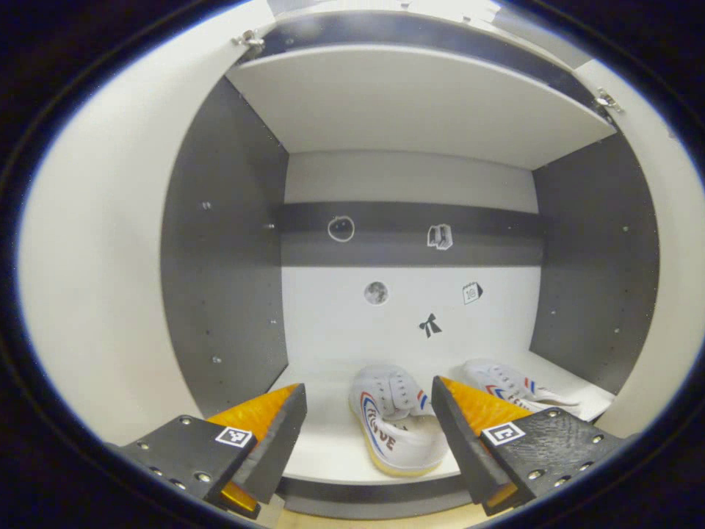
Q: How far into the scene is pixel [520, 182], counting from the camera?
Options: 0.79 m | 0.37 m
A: 0.37 m
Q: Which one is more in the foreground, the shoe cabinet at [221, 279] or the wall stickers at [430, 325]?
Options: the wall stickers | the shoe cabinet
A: the shoe cabinet
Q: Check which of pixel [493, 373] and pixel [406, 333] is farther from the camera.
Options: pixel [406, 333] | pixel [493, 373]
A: pixel [406, 333]
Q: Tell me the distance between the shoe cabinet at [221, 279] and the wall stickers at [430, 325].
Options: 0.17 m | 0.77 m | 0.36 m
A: 0.36 m
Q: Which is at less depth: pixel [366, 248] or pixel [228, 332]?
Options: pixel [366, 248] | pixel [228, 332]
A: pixel [228, 332]
